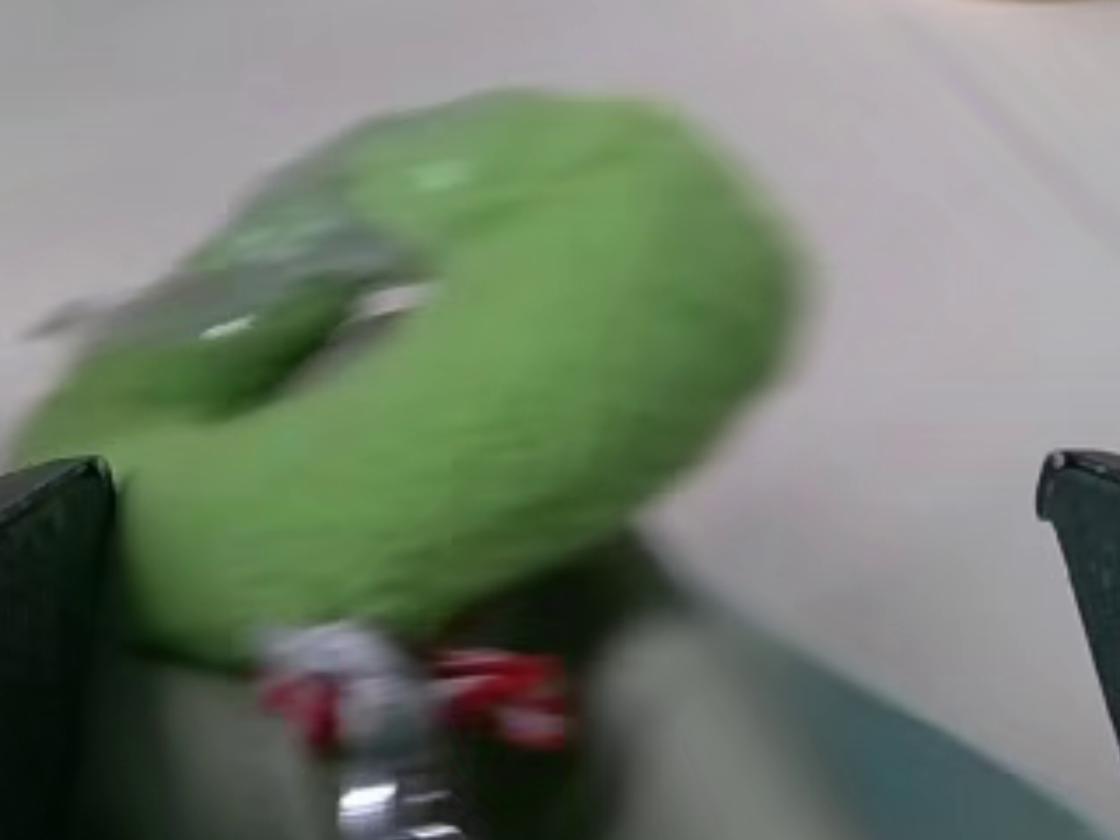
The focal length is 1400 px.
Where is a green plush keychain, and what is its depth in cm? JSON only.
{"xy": [596, 260], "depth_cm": 9.8}
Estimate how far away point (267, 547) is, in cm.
9.9
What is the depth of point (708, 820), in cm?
9.8
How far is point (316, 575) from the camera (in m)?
0.097
